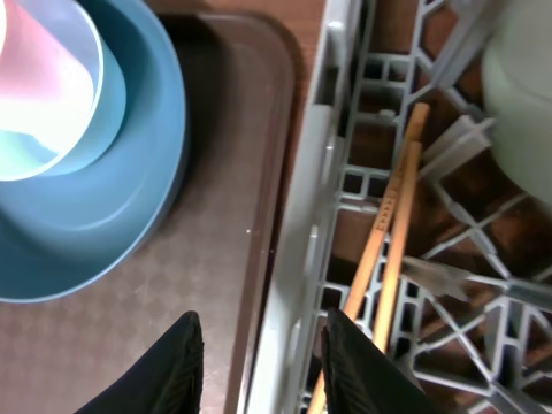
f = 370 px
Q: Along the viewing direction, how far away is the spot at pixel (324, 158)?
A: 14.5 cm.
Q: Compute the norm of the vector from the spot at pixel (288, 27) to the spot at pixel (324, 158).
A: 13.8 cm.
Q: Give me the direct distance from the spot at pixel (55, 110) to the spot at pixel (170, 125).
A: 6.6 cm.
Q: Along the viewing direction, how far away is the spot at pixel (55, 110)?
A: 20.4 cm.
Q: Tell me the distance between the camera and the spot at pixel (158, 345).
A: 7.2 cm.
